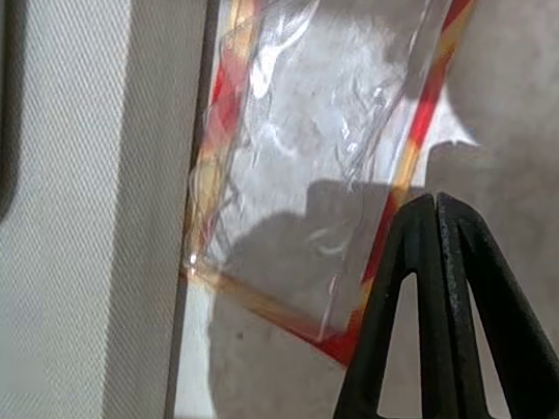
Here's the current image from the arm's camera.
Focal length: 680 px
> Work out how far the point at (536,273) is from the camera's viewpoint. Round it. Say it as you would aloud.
Eighteen centimetres
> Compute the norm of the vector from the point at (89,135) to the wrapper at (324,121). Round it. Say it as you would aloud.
Six centimetres
